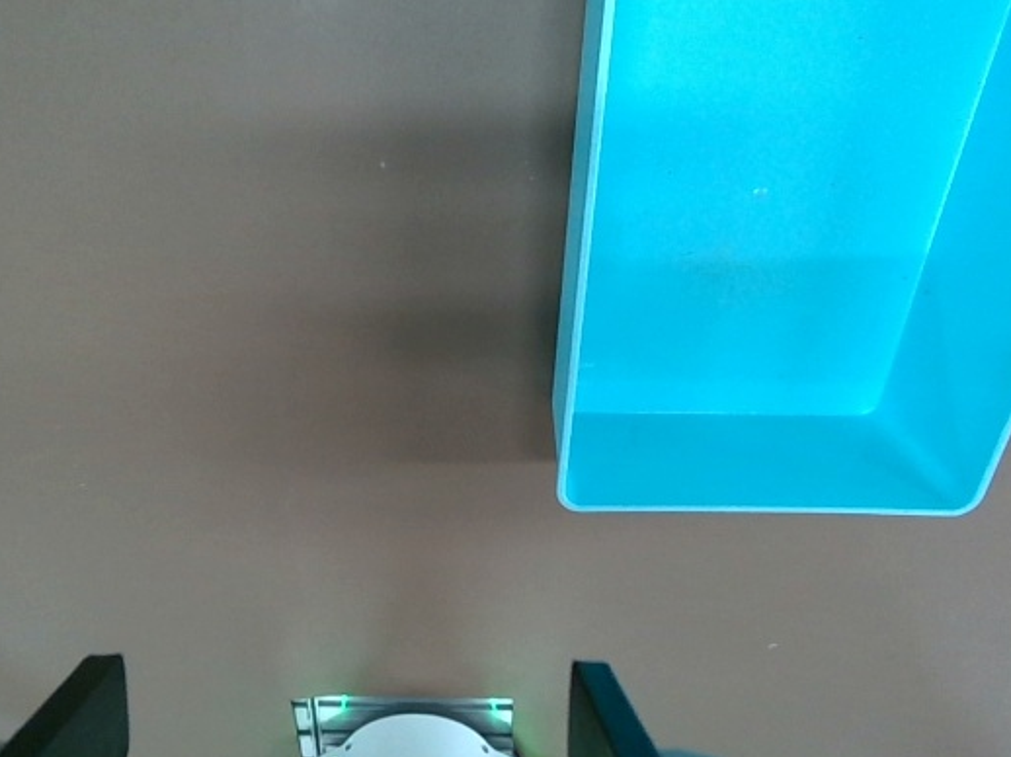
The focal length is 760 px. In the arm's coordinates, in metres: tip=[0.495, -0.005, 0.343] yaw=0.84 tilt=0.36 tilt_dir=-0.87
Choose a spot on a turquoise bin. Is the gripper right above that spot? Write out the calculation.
Turquoise bin: pixel (750, 484)
Spot straight below the gripper: (408, 250)
Gap right in the picture ≈ 0.205 m
Gap up in the picture ≈ -0.120 m
Picture right, in the arm's axes = (cos(yaw), sin(yaw)) = (cos(0.84), sin(0.84)) = (0.667, 0.745)
Picture up, in the arm's axes = (-sin(yaw), cos(yaw)) = (-0.745, 0.667)
Move = gap right × picture right + gap up × picture up = 0.205 × (0.667, 0.745) + (-0.120) × (-0.745, 0.667) = (0.226, 0.073) m
Goal = tip + move = (0.495, -0.005) + (0.226, 0.073) = (0.721, 0.068) m
Distance to move = √(0.226² + 0.073²) = 0.237 m
Lined up (within 0.02 m)? 0.237 ≥ 0.02, so no
